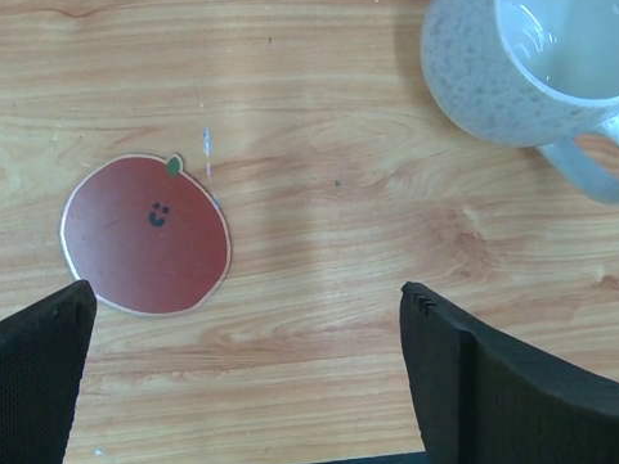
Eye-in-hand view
With the least rotation, the arm should get the white mug off the edge of the image. Should the camera yaw left or right?
a: left
b: right
a
If a tool sits on the right side of the white mug in the camera's view and pushes it sideways, will the white mug move away from the gripper?
a: yes
b: no
b
